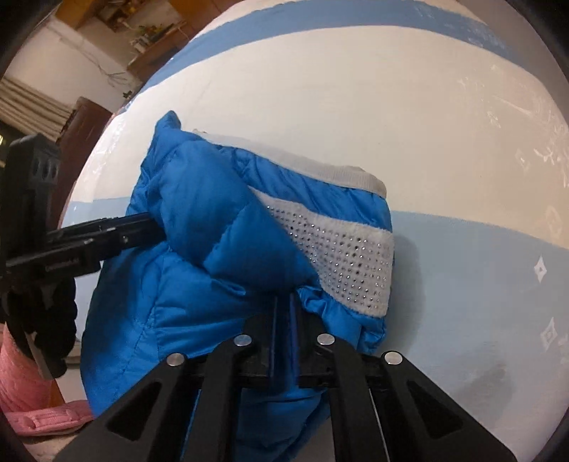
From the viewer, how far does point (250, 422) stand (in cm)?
7.8

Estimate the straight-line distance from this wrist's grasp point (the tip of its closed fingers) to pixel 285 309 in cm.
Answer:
2.4

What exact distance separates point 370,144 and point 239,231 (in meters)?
0.16

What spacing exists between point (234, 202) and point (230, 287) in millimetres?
40

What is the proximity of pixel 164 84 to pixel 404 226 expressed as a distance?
642mm

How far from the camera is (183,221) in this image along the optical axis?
0.321 ft

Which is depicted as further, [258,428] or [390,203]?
[390,203]

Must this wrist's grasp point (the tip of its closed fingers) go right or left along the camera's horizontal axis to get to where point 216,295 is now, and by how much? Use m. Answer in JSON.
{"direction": "left", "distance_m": 0.034}

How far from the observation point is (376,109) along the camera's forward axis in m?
0.19

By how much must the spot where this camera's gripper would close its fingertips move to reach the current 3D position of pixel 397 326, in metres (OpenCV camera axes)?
(0.084, 0.027, 0.012)

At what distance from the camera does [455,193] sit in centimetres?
14.5

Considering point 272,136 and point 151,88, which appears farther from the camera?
point 151,88

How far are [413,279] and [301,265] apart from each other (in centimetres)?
10.0

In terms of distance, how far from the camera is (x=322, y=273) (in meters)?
0.10

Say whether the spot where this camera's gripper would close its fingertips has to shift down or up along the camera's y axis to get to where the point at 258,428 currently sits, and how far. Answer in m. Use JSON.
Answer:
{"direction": "down", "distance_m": 0.055}

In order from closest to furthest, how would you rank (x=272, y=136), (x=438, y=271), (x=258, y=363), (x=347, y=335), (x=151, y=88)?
1. (x=258, y=363)
2. (x=347, y=335)
3. (x=438, y=271)
4. (x=272, y=136)
5. (x=151, y=88)

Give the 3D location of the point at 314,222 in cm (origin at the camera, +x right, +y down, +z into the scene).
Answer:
(1.4, -1.0, 10.3)

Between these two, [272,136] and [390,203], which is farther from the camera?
[272,136]

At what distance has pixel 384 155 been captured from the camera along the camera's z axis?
17.4 centimetres

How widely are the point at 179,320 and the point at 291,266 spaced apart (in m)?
0.06

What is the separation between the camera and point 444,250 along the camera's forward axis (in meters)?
0.14

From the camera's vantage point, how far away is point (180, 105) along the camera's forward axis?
1.049ft

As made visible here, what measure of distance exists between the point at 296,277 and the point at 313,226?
2.6 centimetres

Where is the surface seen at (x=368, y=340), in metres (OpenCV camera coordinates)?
(0.041, 0.049, 0.096)

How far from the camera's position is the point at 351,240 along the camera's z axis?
0.312 feet

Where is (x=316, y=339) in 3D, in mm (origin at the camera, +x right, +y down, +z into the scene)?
(12, 38, 78)

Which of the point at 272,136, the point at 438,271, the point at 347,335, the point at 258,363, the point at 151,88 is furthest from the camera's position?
the point at 151,88
